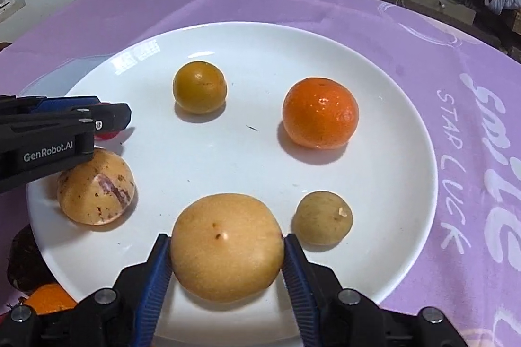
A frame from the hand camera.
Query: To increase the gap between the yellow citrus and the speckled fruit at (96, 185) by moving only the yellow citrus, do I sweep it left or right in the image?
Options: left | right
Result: right
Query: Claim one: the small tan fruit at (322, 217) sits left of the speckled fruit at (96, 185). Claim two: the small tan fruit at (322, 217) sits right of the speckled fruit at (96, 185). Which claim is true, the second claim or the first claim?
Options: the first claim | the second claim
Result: the second claim
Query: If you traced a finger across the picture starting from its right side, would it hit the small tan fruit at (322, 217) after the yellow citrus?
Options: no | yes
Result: no
